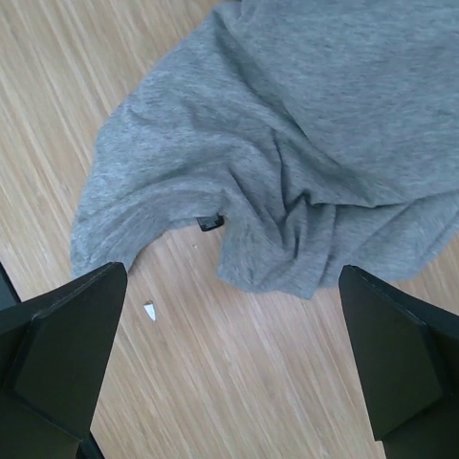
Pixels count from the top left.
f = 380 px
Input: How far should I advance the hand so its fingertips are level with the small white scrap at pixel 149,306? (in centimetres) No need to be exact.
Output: About 5 centimetres, forward only.
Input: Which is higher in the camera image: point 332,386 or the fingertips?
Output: In the camera image, the fingertips appear higher than point 332,386.
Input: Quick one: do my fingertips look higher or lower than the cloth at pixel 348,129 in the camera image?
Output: In the camera image, the fingertips appear lower than the cloth at pixel 348,129.
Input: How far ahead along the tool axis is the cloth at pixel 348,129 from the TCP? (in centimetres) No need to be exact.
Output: Looks like 10 centimetres.
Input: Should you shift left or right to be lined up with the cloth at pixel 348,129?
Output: Should be right.
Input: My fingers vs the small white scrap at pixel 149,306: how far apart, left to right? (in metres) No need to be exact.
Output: Looks like 0.06 metres left.
